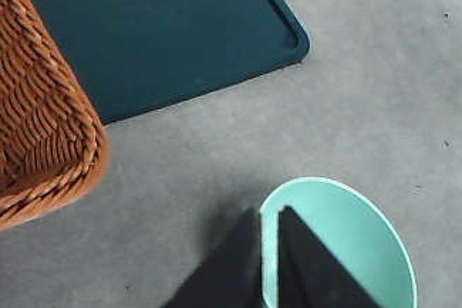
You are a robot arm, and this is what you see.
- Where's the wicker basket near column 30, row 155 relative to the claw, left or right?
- Left
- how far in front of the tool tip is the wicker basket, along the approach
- 0.228 m
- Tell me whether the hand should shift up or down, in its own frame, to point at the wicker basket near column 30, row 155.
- Down
